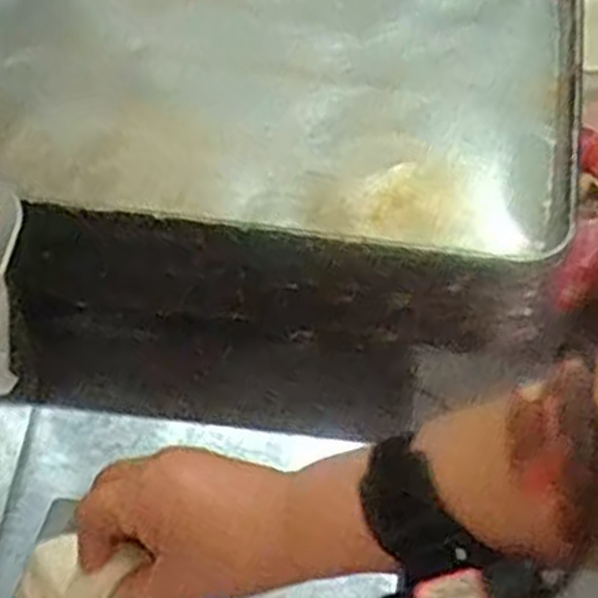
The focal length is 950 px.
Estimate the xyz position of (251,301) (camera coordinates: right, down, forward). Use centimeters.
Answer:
(-3.1, 0.4, 65.2)

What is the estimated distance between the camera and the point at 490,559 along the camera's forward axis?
393 millimetres

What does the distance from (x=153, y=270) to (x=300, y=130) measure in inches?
6.27

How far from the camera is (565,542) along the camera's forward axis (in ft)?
1.239

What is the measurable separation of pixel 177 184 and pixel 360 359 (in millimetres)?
173

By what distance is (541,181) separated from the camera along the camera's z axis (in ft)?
2.221

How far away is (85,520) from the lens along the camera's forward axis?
450mm

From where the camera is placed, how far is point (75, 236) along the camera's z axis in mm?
644

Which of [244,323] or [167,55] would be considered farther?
[167,55]

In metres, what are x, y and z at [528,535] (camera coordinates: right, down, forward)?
(0.096, 0.098, 0.382)

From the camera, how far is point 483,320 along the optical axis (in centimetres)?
63.1

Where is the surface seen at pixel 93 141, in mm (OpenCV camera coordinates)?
(-142, -106, 700)

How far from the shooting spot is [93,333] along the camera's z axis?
688mm

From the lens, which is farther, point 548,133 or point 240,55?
point 240,55

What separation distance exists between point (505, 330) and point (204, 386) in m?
0.223

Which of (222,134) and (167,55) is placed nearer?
(222,134)

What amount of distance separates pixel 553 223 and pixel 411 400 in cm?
16.0

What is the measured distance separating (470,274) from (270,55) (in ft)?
0.930

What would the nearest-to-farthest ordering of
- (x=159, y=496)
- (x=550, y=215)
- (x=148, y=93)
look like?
(x=159, y=496) < (x=550, y=215) < (x=148, y=93)

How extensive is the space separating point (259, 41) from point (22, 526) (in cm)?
42.5

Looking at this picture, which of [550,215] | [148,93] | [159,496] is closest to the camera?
[159,496]

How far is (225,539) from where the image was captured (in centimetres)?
42.1

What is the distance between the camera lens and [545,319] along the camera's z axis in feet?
2.034
